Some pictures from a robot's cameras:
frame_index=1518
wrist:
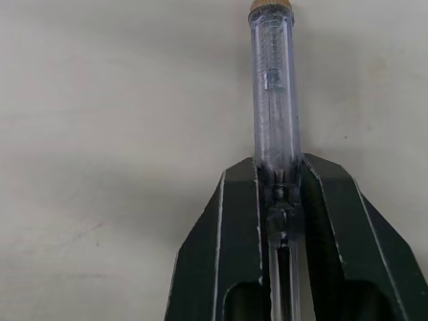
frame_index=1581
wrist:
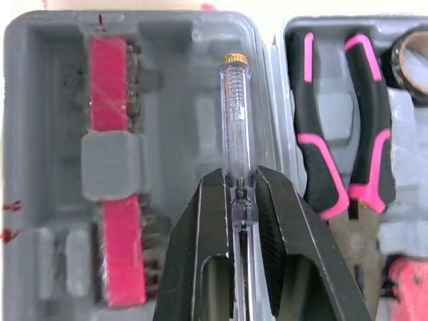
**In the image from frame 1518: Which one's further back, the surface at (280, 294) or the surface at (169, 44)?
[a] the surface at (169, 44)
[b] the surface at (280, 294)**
a

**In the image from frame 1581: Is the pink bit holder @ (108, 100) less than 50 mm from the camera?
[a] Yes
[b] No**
b

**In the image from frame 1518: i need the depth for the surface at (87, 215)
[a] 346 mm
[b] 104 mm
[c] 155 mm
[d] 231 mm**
b

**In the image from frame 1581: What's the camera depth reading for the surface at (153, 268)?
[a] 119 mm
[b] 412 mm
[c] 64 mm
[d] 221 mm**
a

